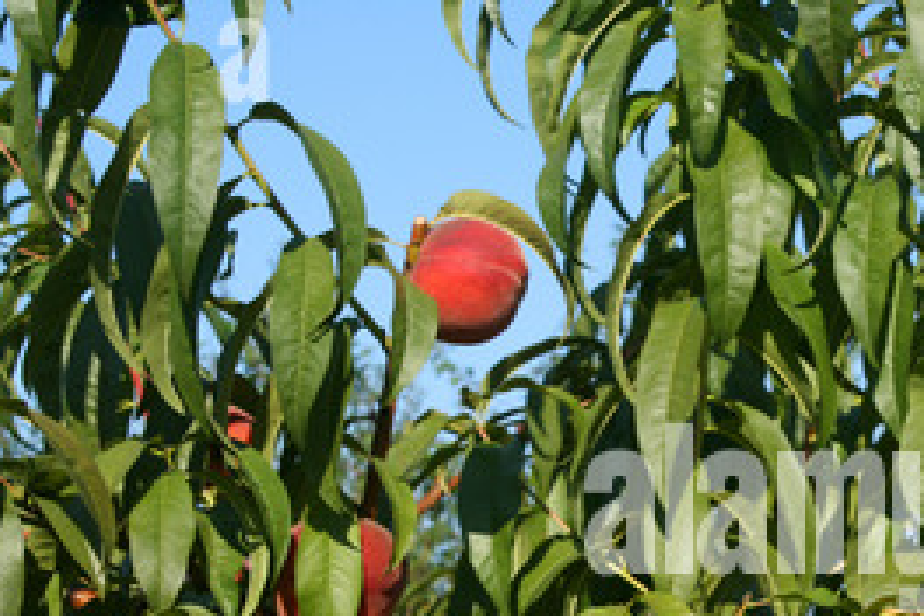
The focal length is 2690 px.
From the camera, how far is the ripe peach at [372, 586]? The camera is 62.4in from the ripe peach at [372, 586].
